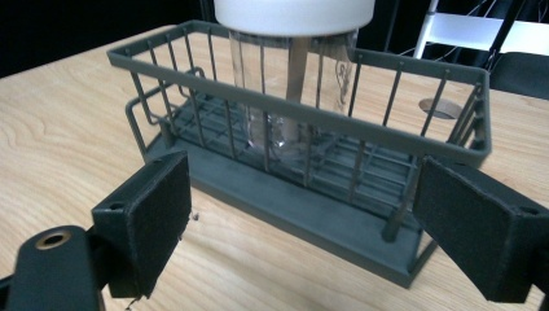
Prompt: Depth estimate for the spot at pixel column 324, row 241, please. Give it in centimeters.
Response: 18.4cm

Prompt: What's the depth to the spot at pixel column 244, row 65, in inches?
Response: 6.1in

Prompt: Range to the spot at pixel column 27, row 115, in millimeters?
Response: 327mm

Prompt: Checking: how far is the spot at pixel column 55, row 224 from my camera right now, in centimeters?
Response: 20.7cm

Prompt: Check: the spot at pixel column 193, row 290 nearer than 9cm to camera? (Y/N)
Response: N

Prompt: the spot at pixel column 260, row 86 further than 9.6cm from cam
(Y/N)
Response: Y

